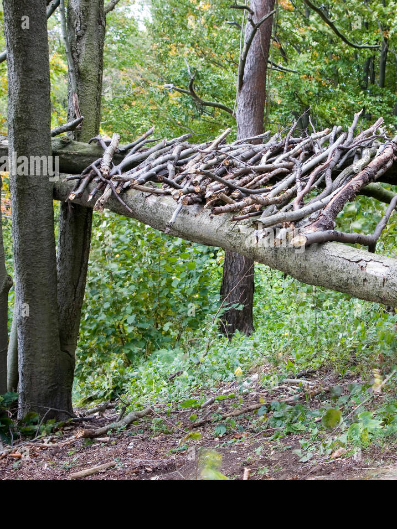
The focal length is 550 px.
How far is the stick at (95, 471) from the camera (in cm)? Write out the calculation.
Edge pixels: (67, 478), (116, 463)
True size ≈ 34.3 cm
Apparent size = √((116 - 67)² + (478 - 463)²) = 51 px
Distance = focal length · true size / apparent size = 550 · 34.3 / 51 = 369.9 cm
